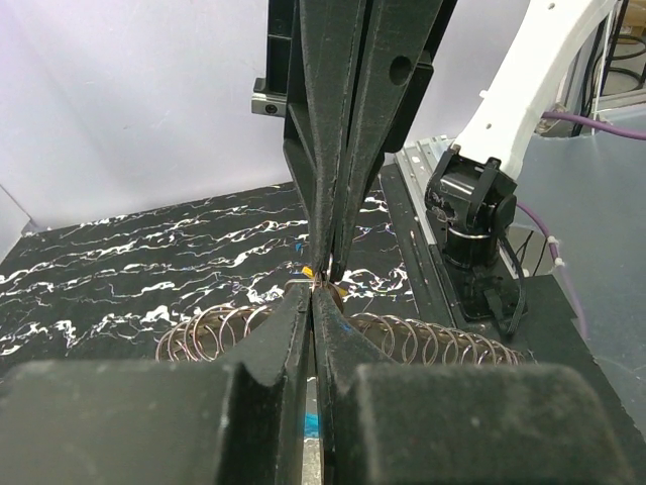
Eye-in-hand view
Question: Distance from camera to point column 450, row 137 minus distance to point column 428, row 234: what is it?
(A) 0.16 metres
(B) 0.26 metres
Answer: (A)

Question: Could you estimate how far point column 123, row 394 is from the camera?
(A) 0.01 metres
(B) 0.03 metres
(C) 0.06 metres
(D) 0.02 metres
Answer: (B)

Question: I need the actual distance from point column 450, row 137 to point column 291, row 303, not the on-screen one.
(A) 0.69 metres
(B) 1.21 metres
Answer: (A)

Question: What's the spatial distance between point column 123, row 394 and point column 428, row 234?
(A) 0.56 metres
(B) 0.31 metres
(C) 0.17 metres
(D) 1.03 metres
Answer: (A)

Question: whats closer to the camera point column 291, row 303 or point column 238, row 183
(A) point column 238, row 183
(B) point column 291, row 303
Answer: (B)

Question: Of point column 101, row 341 and point column 96, row 114, which one is farther from the camera?
(A) point column 101, row 341
(B) point column 96, row 114
Answer: (B)

Question: Tell me how far it is between point column 238, row 183 and point column 101, row 341.
(A) 0.51 metres
(B) 0.35 metres
(C) 0.25 metres
(D) 0.72 metres
Answer: (B)

